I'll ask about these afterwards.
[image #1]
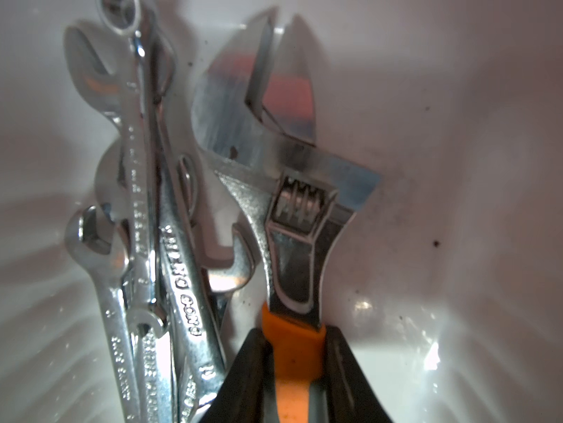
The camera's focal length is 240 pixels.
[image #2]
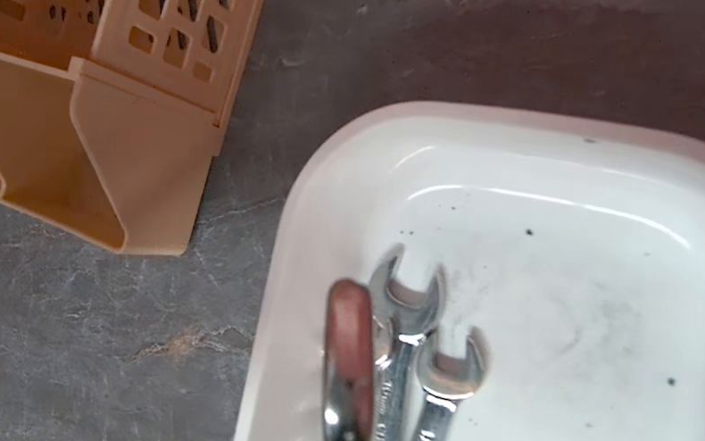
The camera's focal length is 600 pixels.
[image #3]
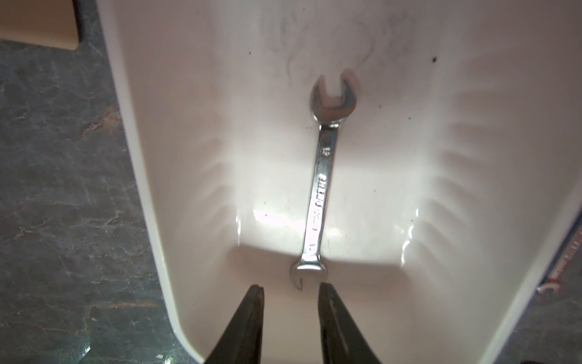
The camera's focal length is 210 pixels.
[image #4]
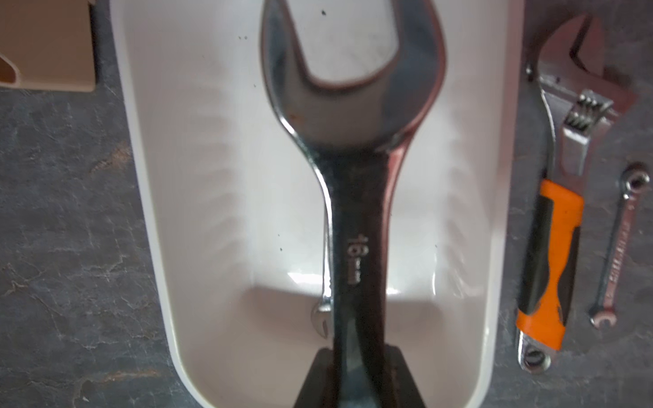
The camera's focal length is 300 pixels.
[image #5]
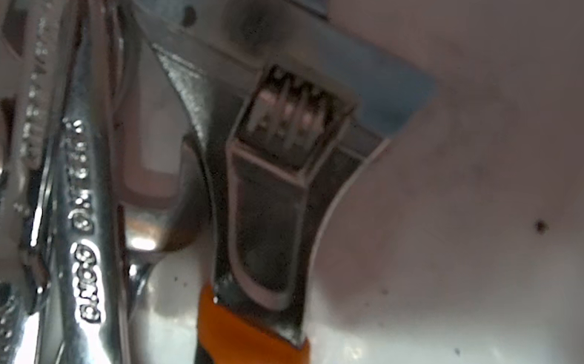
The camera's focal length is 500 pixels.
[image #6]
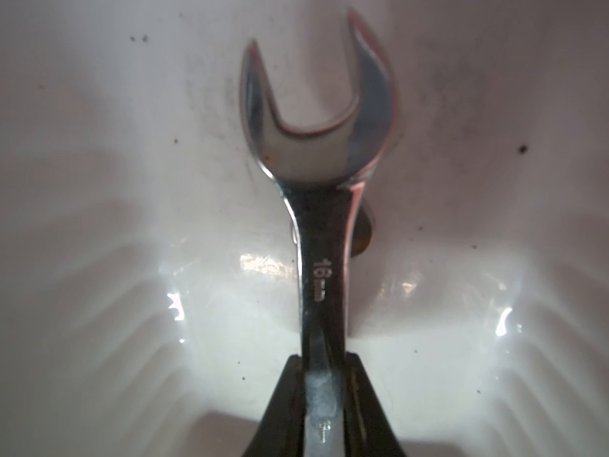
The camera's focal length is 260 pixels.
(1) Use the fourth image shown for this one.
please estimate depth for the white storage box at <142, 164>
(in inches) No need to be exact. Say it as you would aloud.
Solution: six inches
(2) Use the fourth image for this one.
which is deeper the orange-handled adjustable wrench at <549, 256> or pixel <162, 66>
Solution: the orange-handled adjustable wrench at <549, 256>
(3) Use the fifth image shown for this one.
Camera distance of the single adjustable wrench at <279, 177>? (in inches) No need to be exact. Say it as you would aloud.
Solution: four inches
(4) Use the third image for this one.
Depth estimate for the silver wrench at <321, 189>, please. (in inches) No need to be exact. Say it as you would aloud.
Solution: six inches
